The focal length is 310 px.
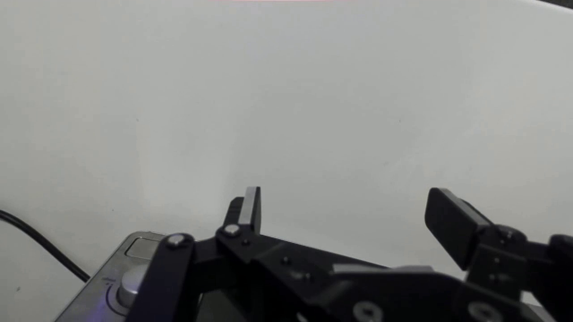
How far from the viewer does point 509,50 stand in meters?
0.26

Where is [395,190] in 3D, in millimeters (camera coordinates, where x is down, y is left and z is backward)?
(29, -109, -295)

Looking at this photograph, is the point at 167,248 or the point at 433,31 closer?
the point at 167,248

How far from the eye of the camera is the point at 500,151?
28.5cm

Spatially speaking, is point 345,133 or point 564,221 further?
point 564,221

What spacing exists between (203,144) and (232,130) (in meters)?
0.03

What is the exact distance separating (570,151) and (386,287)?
12.51 inches

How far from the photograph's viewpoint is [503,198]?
0.30 m

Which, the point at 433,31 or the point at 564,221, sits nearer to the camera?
the point at 433,31

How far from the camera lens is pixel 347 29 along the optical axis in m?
0.25

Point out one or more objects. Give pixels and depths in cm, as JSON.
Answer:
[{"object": "knob", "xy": [130, 282], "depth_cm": 20.9}]

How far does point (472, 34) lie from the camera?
0.833 ft

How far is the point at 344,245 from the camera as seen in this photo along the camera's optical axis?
0.31 meters

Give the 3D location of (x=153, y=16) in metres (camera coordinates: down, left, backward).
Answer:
(-0.115, 0.102, -0.245)

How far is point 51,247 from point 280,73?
282mm

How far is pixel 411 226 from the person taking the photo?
1.011ft

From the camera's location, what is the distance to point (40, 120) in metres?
0.27

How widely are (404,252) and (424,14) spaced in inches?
8.85
